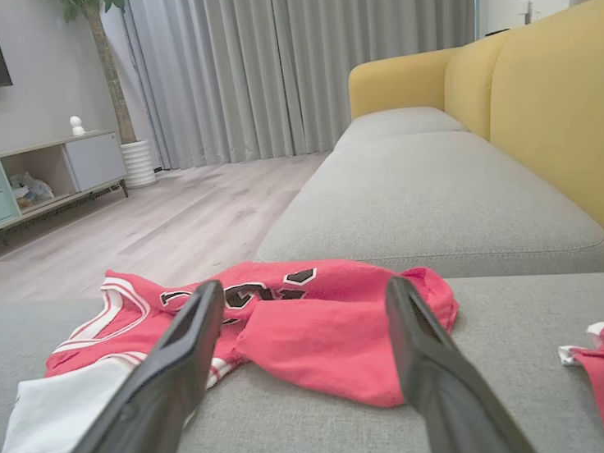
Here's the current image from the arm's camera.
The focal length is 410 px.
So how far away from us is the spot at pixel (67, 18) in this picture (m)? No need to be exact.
3.0 metres
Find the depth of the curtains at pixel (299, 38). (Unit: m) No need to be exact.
3.5 metres
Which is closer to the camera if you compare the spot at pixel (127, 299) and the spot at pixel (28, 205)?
the spot at pixel (127, 299)
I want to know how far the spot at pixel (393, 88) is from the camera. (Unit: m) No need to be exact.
2.7 metres
